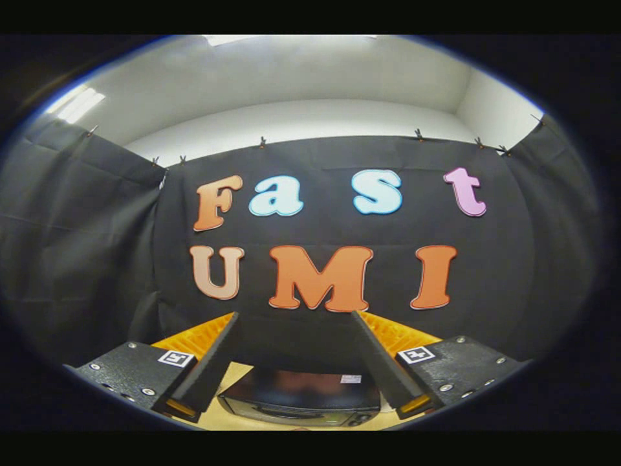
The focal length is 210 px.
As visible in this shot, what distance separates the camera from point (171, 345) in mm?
79

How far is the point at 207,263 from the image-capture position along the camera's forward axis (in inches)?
33.25

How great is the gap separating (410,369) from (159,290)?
1236mm

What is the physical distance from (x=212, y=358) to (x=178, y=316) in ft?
3.504

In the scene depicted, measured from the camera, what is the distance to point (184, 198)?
964 mm

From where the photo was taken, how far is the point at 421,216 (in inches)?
27.10

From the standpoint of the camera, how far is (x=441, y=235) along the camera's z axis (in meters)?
0.659

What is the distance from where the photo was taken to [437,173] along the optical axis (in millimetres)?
702

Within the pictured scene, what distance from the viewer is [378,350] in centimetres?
8.8

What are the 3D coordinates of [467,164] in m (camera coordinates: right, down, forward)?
(0.682, -0.346, 0.678)

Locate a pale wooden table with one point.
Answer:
(233,375)

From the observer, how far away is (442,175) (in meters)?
0.696

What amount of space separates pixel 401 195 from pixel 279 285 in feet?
1.926

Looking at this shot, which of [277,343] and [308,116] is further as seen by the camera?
[308,116]

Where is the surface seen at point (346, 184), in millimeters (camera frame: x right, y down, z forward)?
(136, -208, 771)

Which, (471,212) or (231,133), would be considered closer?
(471,212)

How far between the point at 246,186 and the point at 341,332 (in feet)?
2.531

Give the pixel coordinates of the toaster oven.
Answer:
(299, 399)

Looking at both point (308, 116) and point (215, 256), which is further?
point (308, 116)
